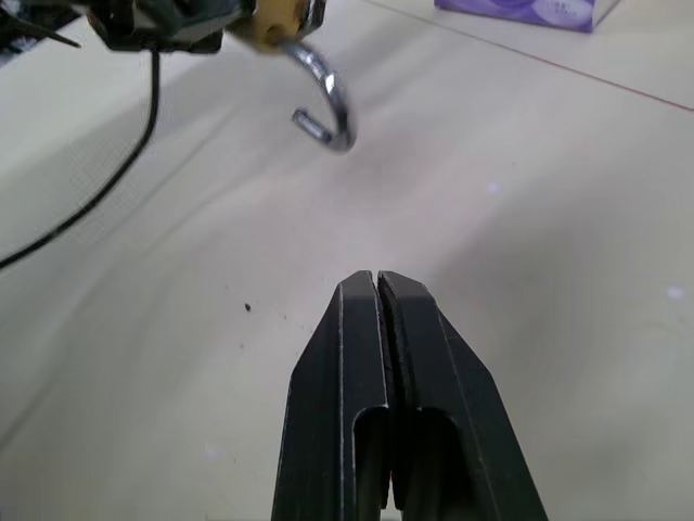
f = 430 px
depth reading for the spot at pixel (284, 294):
8.6 inches.
the spot at pixel (264, 300) / the spot at pixel (440, 60) distance:
8.0 inches.
d(the spot at pixel (349, 338), the spot at pixel (468, 389)):
0.8 inches.
the spot at pixel (468, 389) z distance from camera:
2.5 inches.
camera-to-spot at pixel (349, 338) distance:
2.7 inches.
the spot at pixel (264, 300) z-depth:
8.7 inches.
the spot at pixel (503, 175) distance from lens:
8.6 inches.
